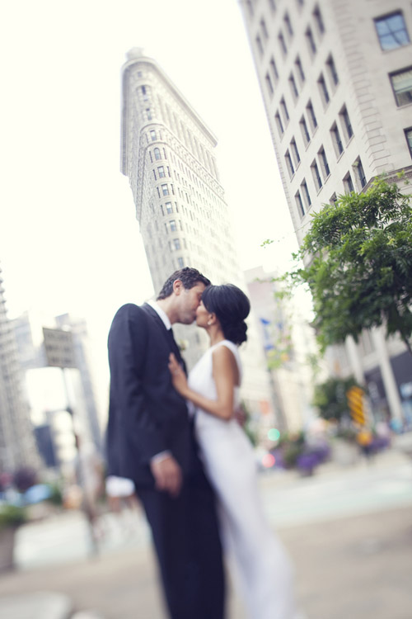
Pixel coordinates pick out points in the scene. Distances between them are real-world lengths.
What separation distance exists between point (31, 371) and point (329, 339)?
389 centimetres

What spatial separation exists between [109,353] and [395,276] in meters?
1.68

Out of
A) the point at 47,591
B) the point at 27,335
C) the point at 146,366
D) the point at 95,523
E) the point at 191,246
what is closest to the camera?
the point at 146,366

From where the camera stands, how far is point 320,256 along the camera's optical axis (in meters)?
3.60

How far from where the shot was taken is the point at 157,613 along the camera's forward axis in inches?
278

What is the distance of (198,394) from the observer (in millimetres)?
2953

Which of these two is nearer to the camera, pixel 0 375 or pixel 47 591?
pixel 0 375

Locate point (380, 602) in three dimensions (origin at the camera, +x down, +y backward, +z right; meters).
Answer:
(2.40, -5.64, 1.43)

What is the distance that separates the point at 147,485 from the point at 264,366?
2.69 m

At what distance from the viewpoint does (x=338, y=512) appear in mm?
11586

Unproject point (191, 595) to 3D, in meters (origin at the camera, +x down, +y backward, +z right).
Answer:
(1.17, -2.80, -0.06)

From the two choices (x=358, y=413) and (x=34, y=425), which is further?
(x=358, y=413)

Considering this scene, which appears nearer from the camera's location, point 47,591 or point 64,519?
point 47,591

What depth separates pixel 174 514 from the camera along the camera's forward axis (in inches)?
112

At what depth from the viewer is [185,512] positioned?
9.42ft

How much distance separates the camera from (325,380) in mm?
25203

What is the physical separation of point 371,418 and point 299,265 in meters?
30.5

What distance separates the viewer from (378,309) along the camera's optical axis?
3914 millimetres

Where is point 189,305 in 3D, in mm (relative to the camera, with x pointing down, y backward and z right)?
(-17, -3201, -75)

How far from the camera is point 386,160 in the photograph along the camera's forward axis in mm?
3211

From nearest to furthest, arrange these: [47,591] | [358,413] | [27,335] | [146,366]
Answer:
[146,366] → [27,335] → [47,591] → [358,413]

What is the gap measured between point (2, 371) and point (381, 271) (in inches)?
148

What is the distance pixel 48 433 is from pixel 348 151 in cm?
1745
